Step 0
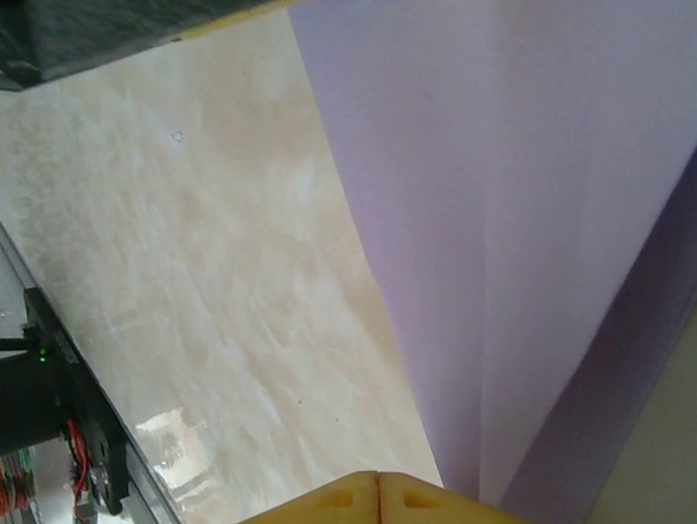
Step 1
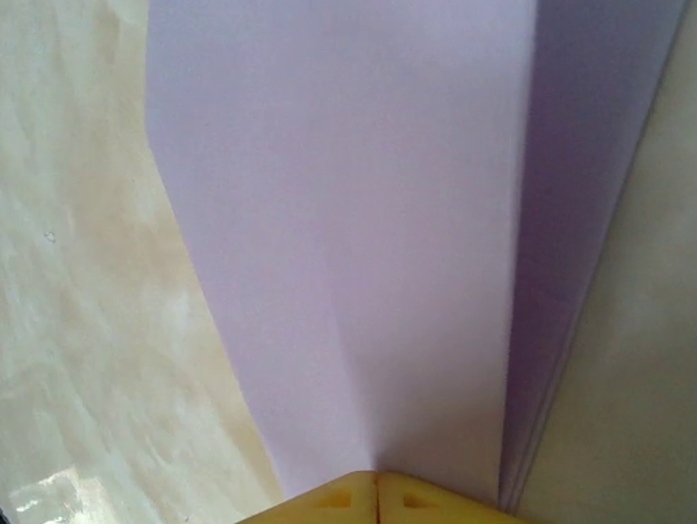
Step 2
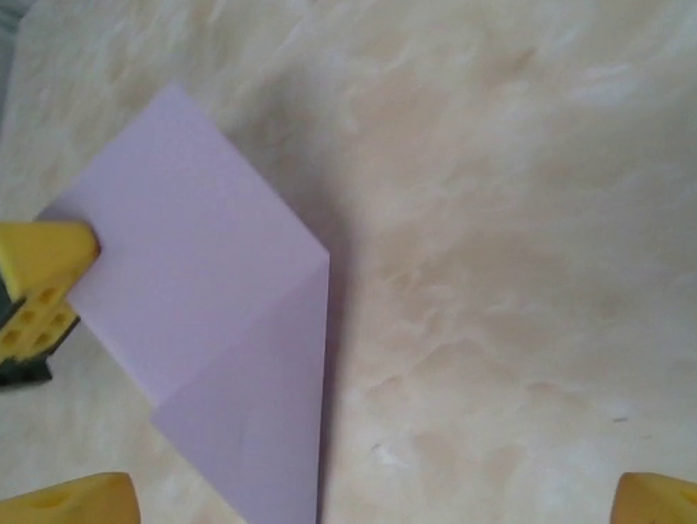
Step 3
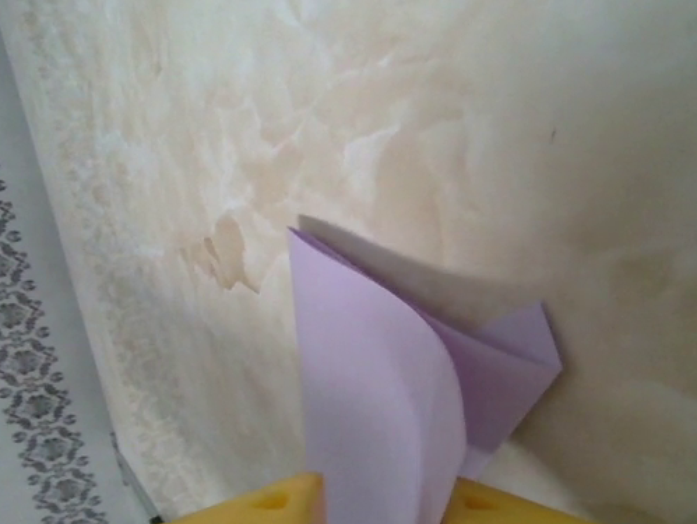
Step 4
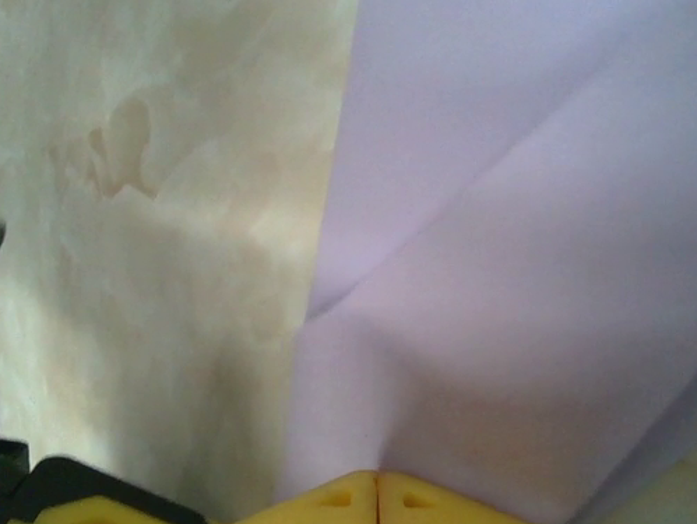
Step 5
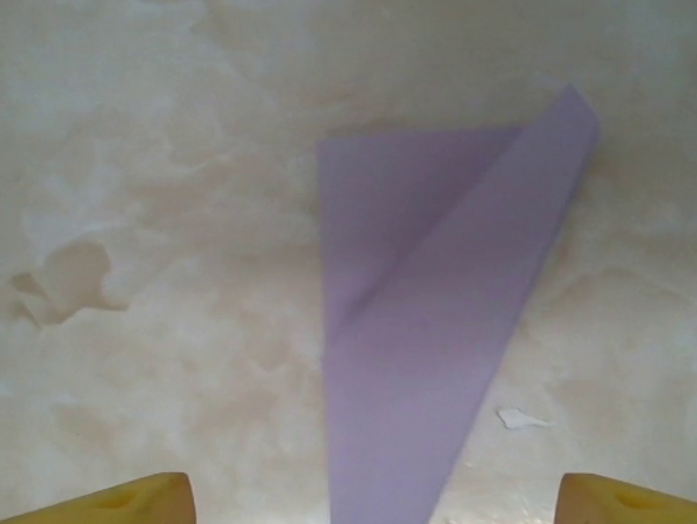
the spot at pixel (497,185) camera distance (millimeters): 169
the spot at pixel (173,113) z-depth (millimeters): 189
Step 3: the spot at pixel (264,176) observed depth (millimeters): 160
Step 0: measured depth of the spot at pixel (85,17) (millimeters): 54
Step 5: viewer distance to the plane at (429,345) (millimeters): 174
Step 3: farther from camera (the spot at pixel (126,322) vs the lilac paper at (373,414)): spot at pixel (126,322)
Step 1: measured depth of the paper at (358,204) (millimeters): 84
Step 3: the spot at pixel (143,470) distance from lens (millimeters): 555
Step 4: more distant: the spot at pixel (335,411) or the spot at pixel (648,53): spot at pixel (335,411)
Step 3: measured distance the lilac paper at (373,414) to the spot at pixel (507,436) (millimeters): 39
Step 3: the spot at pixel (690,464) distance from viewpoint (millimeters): 71
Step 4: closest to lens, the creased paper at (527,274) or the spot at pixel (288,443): creased paper at (527,274)
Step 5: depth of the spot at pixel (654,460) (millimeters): 161
